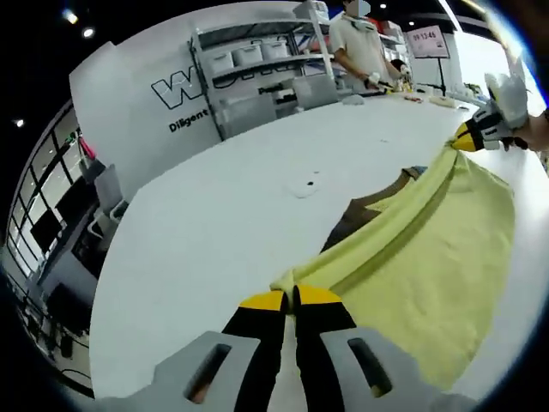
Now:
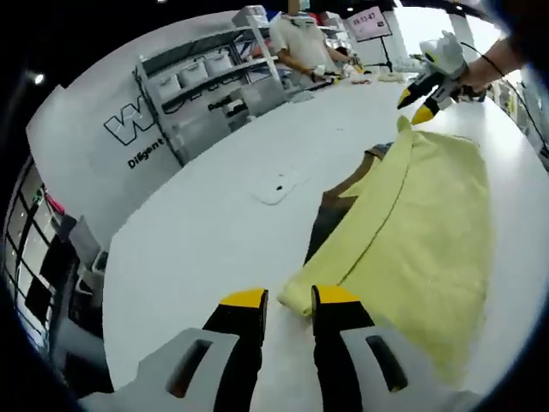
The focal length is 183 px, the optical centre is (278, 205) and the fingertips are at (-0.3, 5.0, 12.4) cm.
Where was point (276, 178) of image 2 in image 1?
[310, 174]
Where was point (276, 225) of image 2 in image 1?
[297, 219]
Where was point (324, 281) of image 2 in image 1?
[316, 284]
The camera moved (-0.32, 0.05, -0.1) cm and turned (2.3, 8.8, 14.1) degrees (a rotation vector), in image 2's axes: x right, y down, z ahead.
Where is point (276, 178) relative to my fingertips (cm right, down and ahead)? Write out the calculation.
Match in image 1: (310, 174)
Lens distortion: small
Without the rotation = (310, 174) rotated by (-2.3, -8.8, -14.1) degrees = (274, 178)
Parallax in x = 274 − 276 = -2 px, too small to triangulate
Estimated depth ≈ 31.4 cm
Right of the camera = (x − centre x) × depth / focal length = (276 − 278) × 31.4 / 183 = -0.3 cm
Down from the camera = (y − centre y) × depth / focal length = (178 − 205) × 31.4 / 183 = -4.6 cm
Offset = (right, down, depth) − fingertips = (-0.3, -4.6, 31.4) − (-0.3, 5.0, 12.4) = (0.0, -9.6, 19.0) cm
Is that point where the fingertips would close? no
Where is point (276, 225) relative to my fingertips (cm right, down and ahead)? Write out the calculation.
Match in image 1: (297, 219)
Lens distortion: small
Without the rotation = (297, 219) rotated by (-2.3, -8.8, -14.1) degrees = (273, 225)
Parallax in x = 273 − 276 = -3 px, too small to triangulate
Estimated depth ≈ 22.9 cm
Right of the camera = (x − centre x) × depth / focal length = (276 − 278) × 22.9 / 183 = -0.3 cm
Down from the camera = (y − centre y) × depth / focal length = (225 − 205) × 22.9 / 183 = 2.5 cm
Offset = (right, down, depth) − fingertips = (-0.3, 2.5, 22.9) − (-0.3, 5.0, 12.4) = (0.0, -2.5, 10.5) cm
Is that point where the fingertips would close? no
